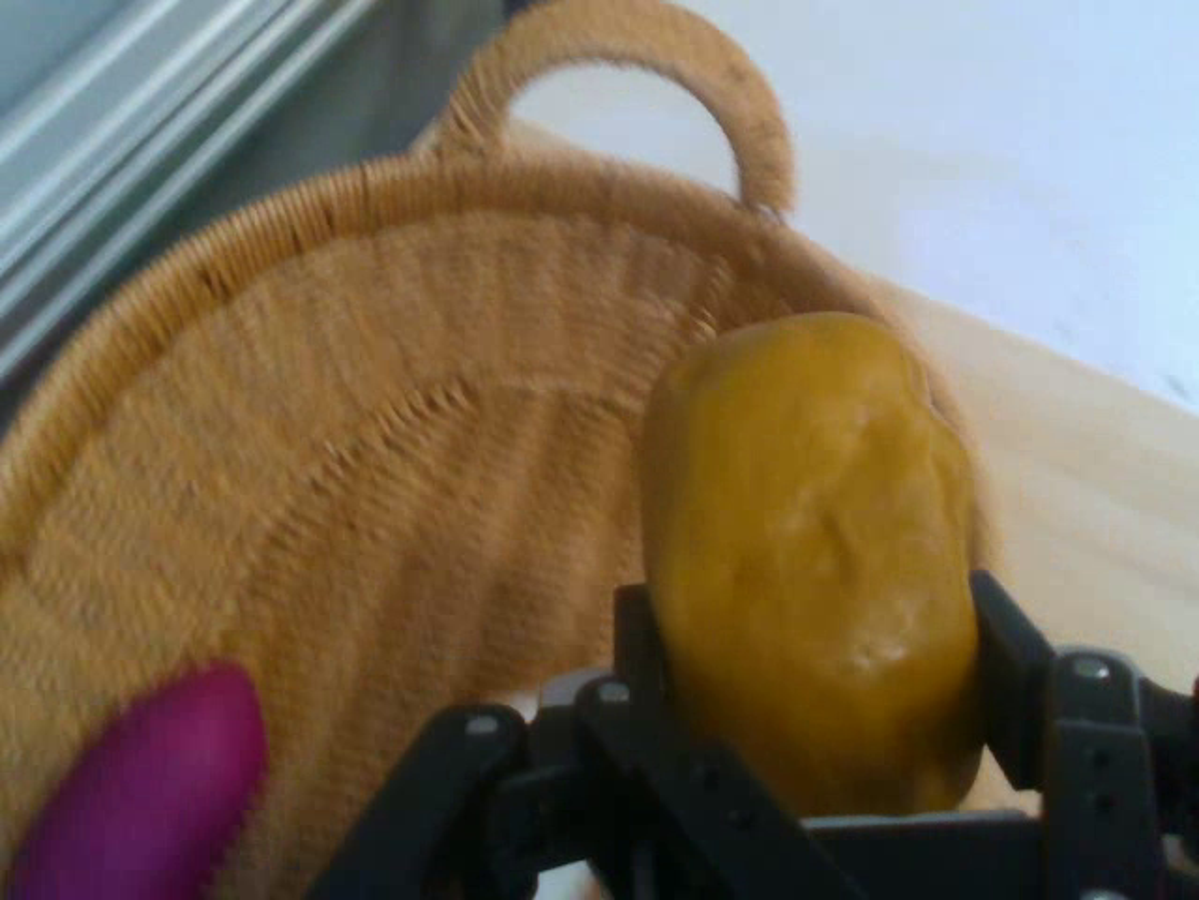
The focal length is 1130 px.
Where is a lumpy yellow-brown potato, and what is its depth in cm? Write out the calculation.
Location: (812, 544)
Endpoints: (646, 569), (972, 560)
Apparent span = √((972 − 646)² + (569 − 560)²) = 326 px
Actual span ≈ 4.6 cm
Distance from the camera = focal length × actual span ÷ apparent span = 1130 × 4.6 ÷ 326 = 15.9 cm
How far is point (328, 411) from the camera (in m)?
0.369
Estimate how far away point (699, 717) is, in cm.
15.9
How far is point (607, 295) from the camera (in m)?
0.377
